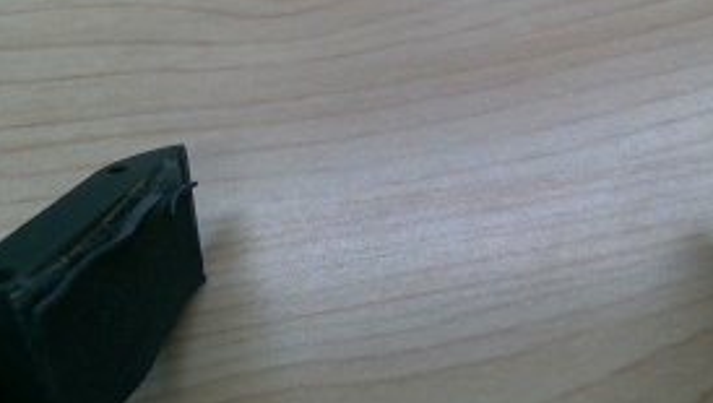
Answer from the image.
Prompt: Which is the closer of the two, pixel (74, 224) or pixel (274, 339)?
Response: Pixel (74, 224)

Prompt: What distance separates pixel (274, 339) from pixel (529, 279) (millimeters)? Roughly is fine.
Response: 57 mm

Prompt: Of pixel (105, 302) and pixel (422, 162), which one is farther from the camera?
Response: Pixel (422, 162)

